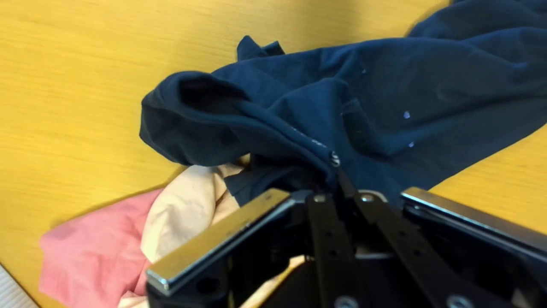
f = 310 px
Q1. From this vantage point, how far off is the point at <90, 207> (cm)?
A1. approx. 34.3 cm

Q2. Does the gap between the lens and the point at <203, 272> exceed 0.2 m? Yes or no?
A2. no

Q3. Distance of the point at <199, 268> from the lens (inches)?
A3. approx. 3.5 in

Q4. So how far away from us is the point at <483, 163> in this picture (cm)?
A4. approx. 35.4 cm

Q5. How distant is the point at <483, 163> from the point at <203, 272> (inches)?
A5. approx. 14.6 in

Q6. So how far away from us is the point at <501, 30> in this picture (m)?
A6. approx. 0.293 m

